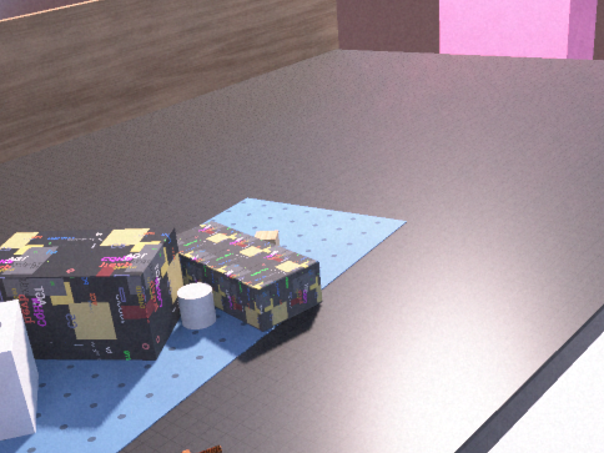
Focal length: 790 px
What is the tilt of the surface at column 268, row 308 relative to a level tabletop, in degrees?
90
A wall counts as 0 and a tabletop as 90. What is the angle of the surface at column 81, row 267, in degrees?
90
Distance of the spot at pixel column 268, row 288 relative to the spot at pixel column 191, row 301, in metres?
0.070
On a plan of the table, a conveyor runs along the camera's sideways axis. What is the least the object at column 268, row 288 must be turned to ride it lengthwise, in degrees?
48
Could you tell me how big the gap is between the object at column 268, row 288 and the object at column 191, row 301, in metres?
0.009
